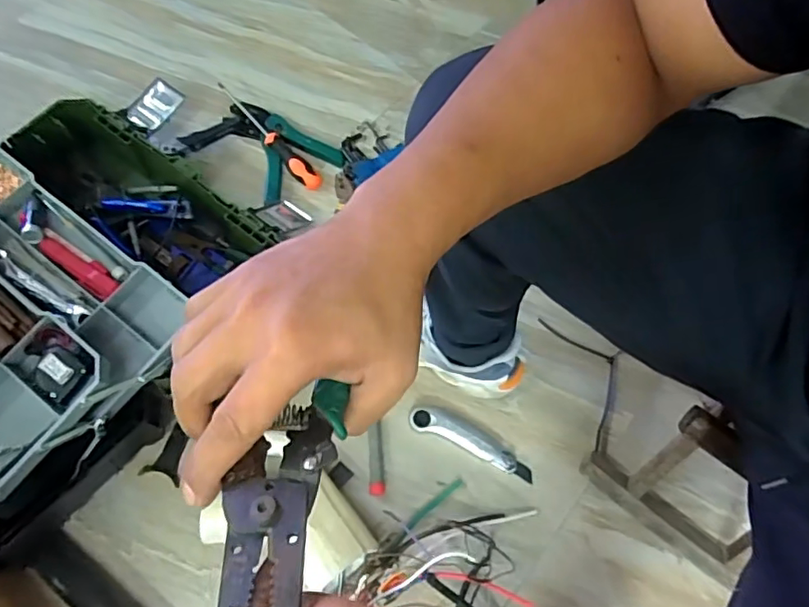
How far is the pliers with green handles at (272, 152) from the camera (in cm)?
90.8
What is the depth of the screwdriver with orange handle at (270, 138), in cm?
90.7
